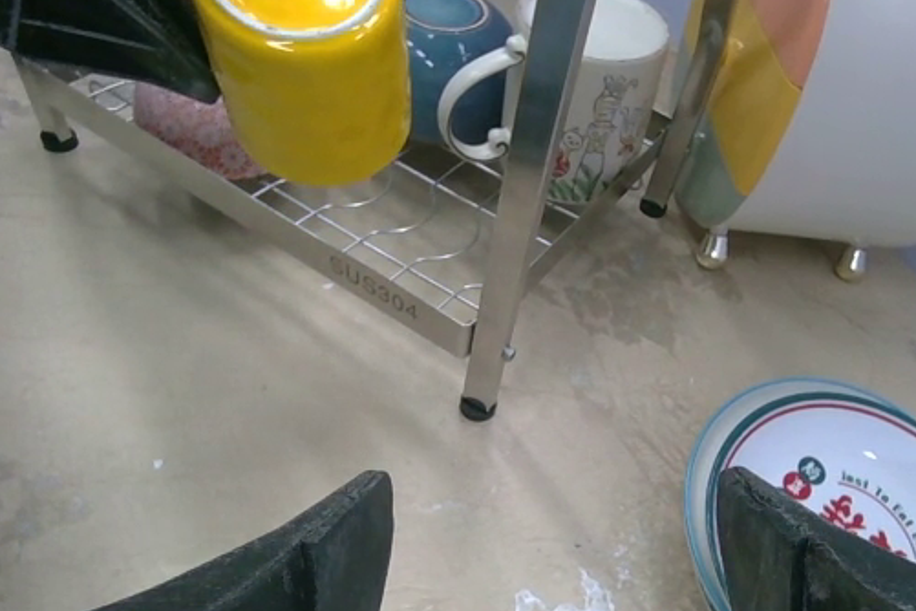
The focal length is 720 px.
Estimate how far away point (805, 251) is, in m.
0.614
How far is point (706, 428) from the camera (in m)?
0.430
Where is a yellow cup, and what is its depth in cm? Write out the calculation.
Location: (302, 35)
Endpoints: (216, 74), (406, 74)
Size in pixels = 406 - 216 = 190 px
Real size ~ 7.9 cm
Distance = focal length * real size / size in pixels = 720 * 7.9 / 190 = 29.9 cm
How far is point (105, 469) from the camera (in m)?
0.393
